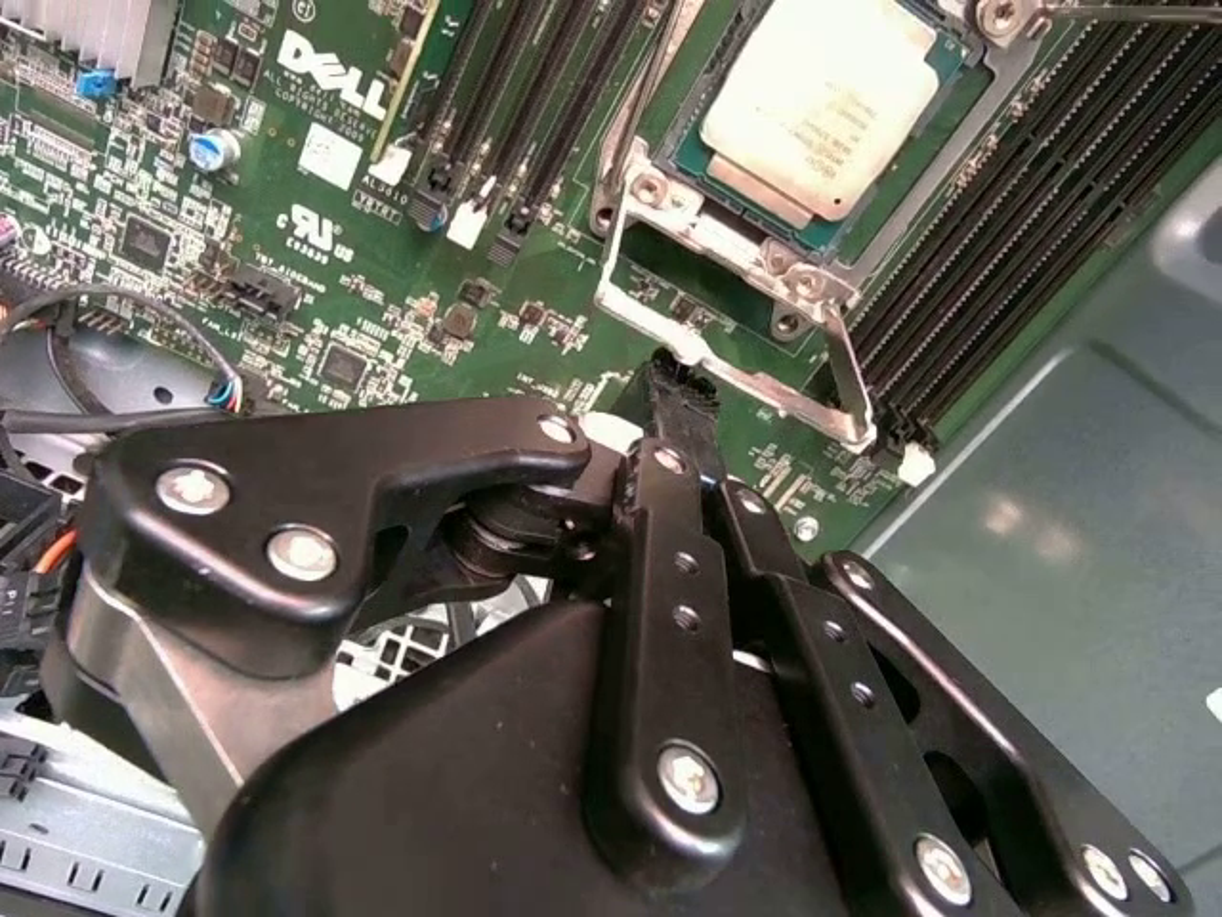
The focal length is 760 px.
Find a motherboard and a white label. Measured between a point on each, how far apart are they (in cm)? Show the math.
Motherboard: at (846, 201), depth ≈ 17.9 cm
White label: at (329, 153), depth ≈ 18.5 cm
Gap in the image plane ≈ 12.6 cm
Depth gap = 18.5 - 17.9 = 0.6 cm
Total distance = √(gap in the image plane² + depth gap²) = √(12.6² + 0.6²) = 12.6 cm
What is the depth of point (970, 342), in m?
0.204
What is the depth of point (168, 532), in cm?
6.5
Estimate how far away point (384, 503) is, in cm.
8.5
